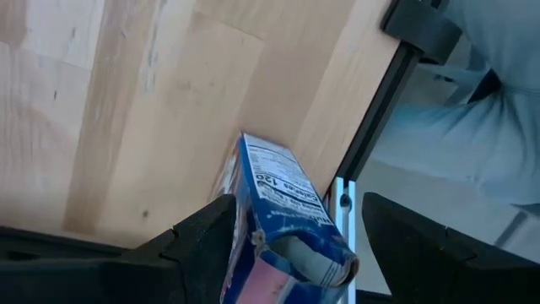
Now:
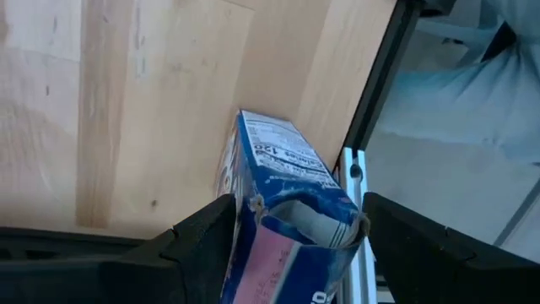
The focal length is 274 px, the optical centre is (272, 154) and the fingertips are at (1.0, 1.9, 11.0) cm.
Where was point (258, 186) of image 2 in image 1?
[259, 219]
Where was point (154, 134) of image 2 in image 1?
[155, 147]
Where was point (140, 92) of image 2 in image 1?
[146, 105]
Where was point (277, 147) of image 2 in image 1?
[277, 178]
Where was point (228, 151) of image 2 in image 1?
[227, 172]
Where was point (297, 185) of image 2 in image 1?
[296, 222]
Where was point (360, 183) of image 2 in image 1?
[349, 213]
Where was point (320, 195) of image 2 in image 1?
[316, 234]
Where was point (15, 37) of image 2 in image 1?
[32, 41]
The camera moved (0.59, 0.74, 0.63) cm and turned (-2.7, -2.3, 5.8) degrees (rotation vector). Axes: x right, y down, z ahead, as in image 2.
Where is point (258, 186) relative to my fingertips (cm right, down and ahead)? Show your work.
Match in image 1: (259, 219)
Lens distortion: small
With the camera's turn undone = (259, 219) rotated by (2.7, 2.3, -5.8) degrees = (276, 206)
Parallax in y = 206 - 186 = 20 px
Pixels from centre = 206 - 154 = 52 px
Depth = (focal length * move down - pixels from centre * move ahead) / parallax = (274 * 0.74 - 52 * 0.63) / 20 = (202.76 - 32.76) / 20 = 170 / 20 = 8.5 cm
Right of the camera = (x - centre x) * depth / focal length = (258 - 272) * 8.5 / 274 = -0.4 cm
Down from the camera = (y - centre y) * depth / focal length = (186 - 154) * 8.5 / 274 = 1.0 cm
From the fingertips = (right, down, depth) - fingertips = (-0.4, 1.0, 8.5) - (1.0, 1.9, 11.0) = (-1.4, -0.9, -2.5) cm
Is that point where the fingertips would close? maybe
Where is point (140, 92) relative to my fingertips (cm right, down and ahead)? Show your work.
Match in image 1: (146, 105)
Lens distortion: small
With the camera's turn undone = (146, 105) rotated by (2.7, 2.3, -5.8) degrees = (153, 105)
Parallax in x = 153 - 140 = 13 px
Pixels from centre = 153 - 272 = -119 px
Depth = (focal length * move right - pixels from centre * move ahead) / parallax = (274 * 0.59 - (-119) * 0.63) / 13 = (161.66 - (-74.97)) / 13 = 236.63 / 13 = 18.2 cm
Right of the camera = (x - centre x) * depth / focal length = (140 - 272) * 18.2 / 274 = -8.8 cm
Down from the camera = (y - centre y) * depth / focal length = (92 - 154) * 18.2 / 274 = -4.1 cm
From the fingertips = (right, down, depth) - fingertips = (-8.8, -4.1, 18.2) - (1.0, 1.9, 11.0) = (-9.8, -6.0, 7.2) cm
Is that point where the fingertips would close? no
